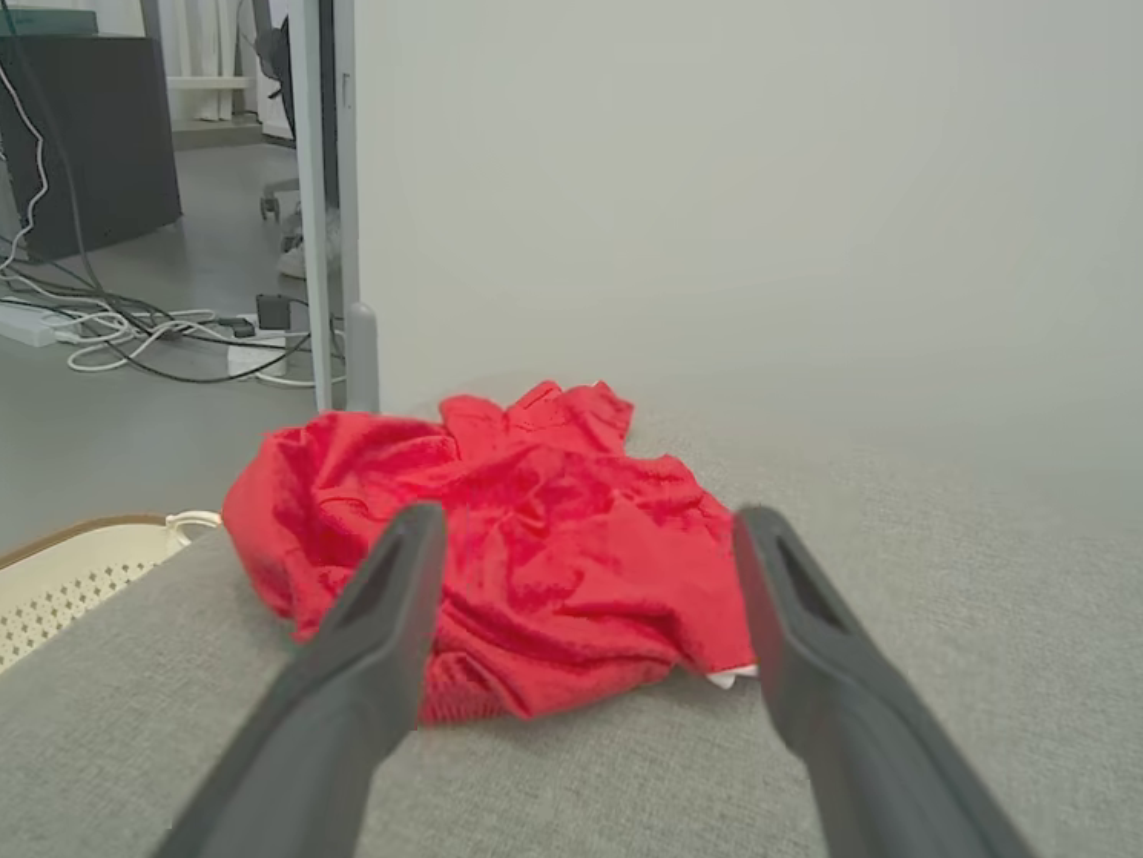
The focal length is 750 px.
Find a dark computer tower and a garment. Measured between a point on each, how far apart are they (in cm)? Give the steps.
Dark computer tower: pixel (85, 80), depth ≈ 163.0 cm
Garment: pixel (589, 568), depth ≈ 29.0 cm
Gap in the image plane ≈ 149.8 cm
Depth gap = 163.0 - 29.0 = 134.0 cm
Distance = √(gap in the image plane² + depth gap²) = √(149.8² + 134.0²) = 201.0 cm
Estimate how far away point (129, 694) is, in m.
0.250
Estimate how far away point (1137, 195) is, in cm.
60.3
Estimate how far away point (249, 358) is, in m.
1.348
